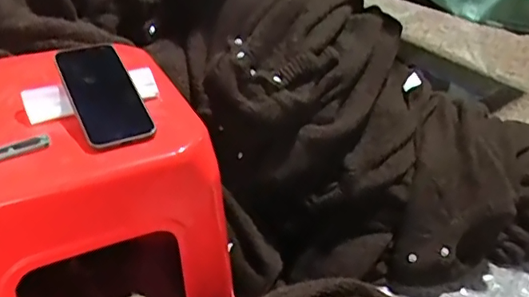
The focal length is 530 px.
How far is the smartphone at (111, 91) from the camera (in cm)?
61.7
